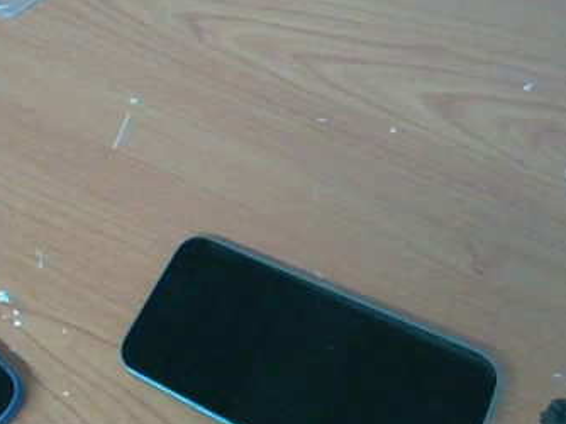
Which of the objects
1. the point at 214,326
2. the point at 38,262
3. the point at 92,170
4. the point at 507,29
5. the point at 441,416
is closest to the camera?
the point at 441,416

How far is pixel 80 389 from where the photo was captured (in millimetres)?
286

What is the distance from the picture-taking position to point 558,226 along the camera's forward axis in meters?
0.309

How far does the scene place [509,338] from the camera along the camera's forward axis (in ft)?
0.945

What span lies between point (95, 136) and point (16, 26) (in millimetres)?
105

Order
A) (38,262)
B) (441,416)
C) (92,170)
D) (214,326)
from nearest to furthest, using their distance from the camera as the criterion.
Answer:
(441,416)
(214,326)
(38,262)
(92,170)

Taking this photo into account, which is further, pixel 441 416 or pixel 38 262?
pixel 38 262

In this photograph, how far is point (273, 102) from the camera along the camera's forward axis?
0.348m

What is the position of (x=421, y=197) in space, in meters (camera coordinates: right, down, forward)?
(0.063, -0.007, 0.319)

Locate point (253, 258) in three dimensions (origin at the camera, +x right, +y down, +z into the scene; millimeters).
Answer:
(-14, 21, 303)

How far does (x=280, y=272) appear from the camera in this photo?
0.299m

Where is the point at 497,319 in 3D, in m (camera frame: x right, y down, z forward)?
(0.089, 0.045, 0.292)

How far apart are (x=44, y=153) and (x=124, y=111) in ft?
0.159

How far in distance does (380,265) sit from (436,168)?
0.186 ft

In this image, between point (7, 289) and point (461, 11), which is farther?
point (461, 11)

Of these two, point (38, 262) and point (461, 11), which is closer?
point (38, 262)

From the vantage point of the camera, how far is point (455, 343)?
0.280 metres

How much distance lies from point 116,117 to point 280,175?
9.7 cm

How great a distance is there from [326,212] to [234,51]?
0.111 metres

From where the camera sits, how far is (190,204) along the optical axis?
32.5 cm

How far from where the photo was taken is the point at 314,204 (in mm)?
321

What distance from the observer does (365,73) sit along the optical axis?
353 millimetres

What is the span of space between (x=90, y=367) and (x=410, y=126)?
0.192 meters
